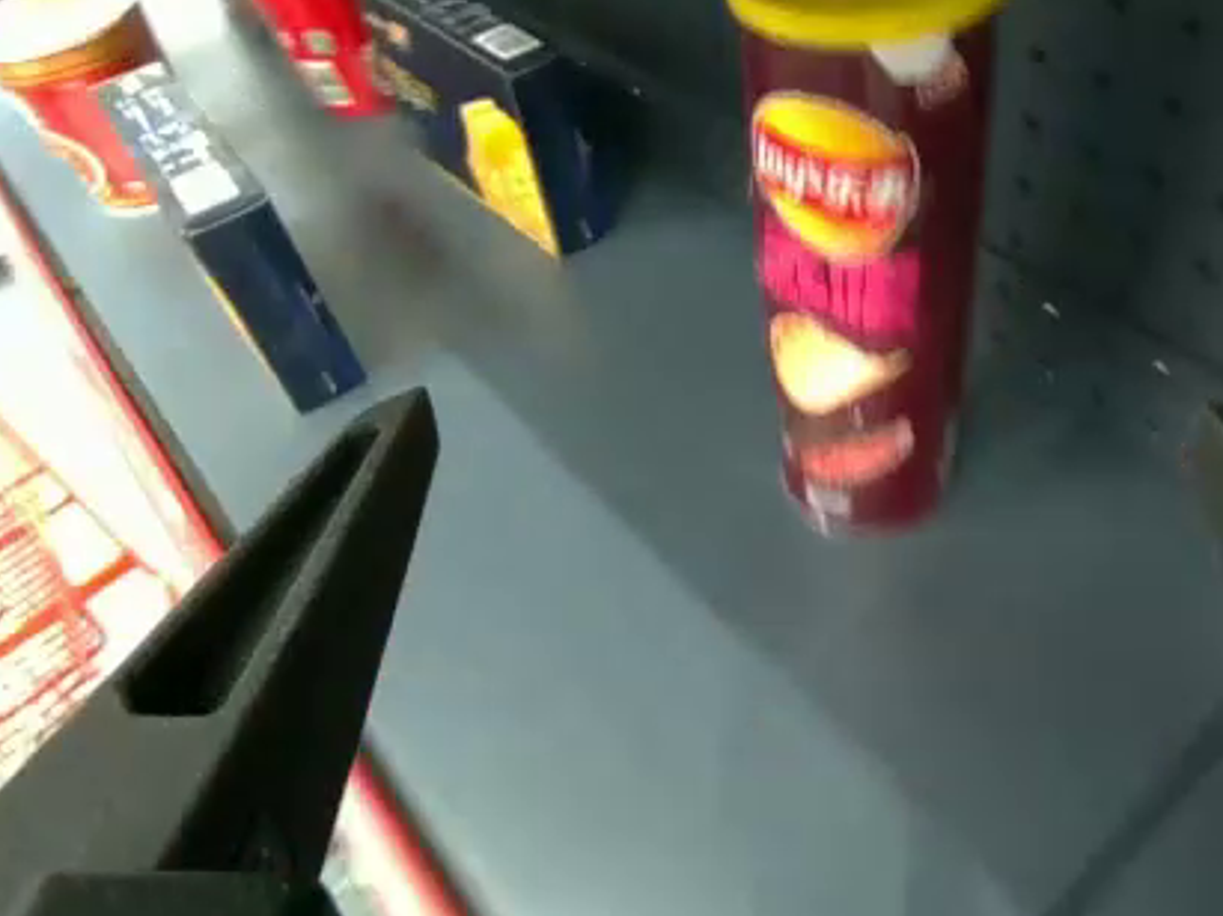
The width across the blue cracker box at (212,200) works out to 1.3in.
